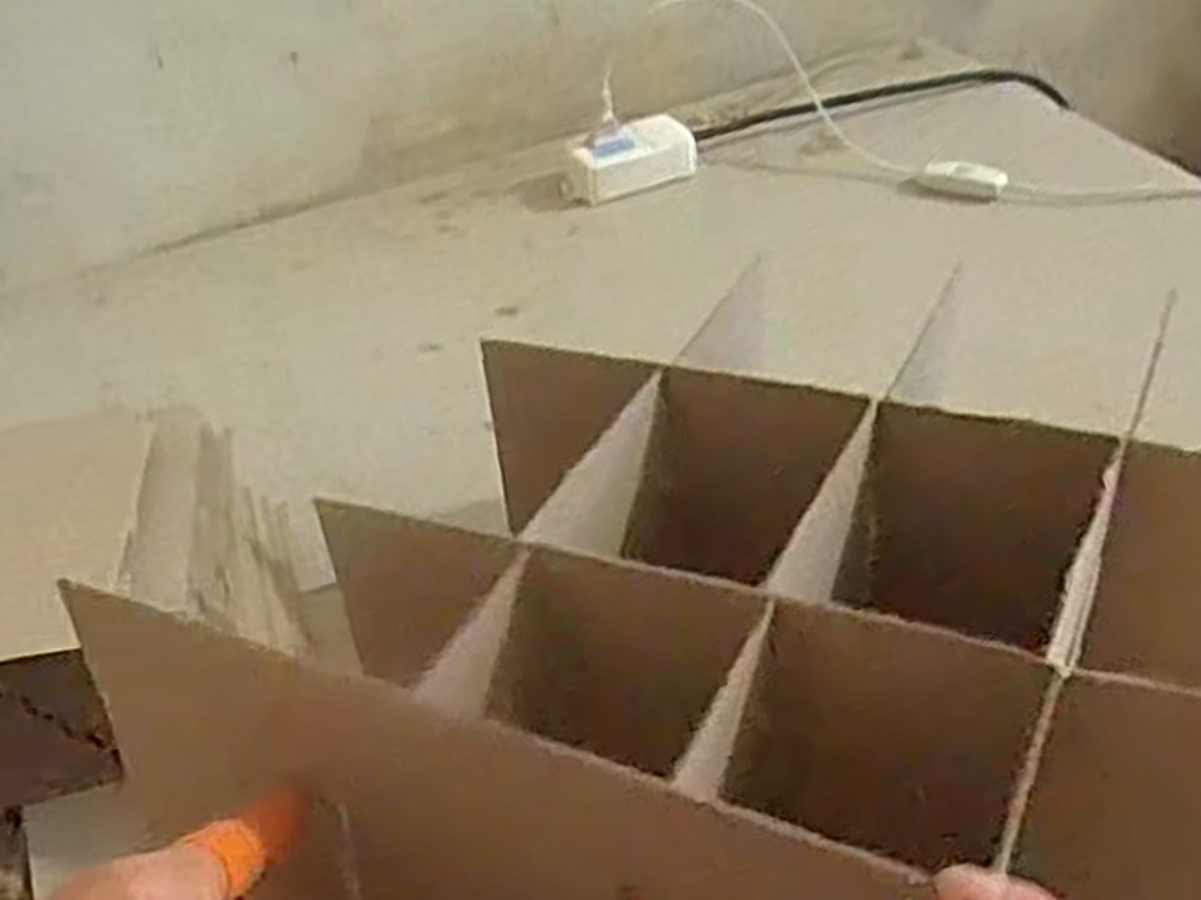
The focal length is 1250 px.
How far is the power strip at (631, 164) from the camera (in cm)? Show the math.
Opposite edges: (565, 178), (694, 138)
Physical size ~ 9.7 cm
Size in pixels = sqrt((694 - 565)**2 + (178 - 138)**2) = 135 px
Depth = focal length * physical size / size in pixels = 1250 * 9.7 / 135 = 89.8 cm
